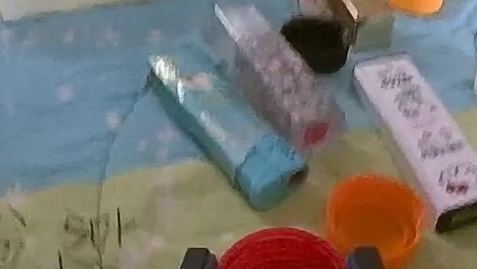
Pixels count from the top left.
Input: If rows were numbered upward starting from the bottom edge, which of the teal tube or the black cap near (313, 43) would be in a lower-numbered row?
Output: The teal tube
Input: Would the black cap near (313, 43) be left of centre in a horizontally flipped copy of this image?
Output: Yes
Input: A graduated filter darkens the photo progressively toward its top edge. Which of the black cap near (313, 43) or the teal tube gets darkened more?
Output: The black cap
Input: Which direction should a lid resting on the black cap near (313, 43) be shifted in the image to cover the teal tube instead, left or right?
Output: Left
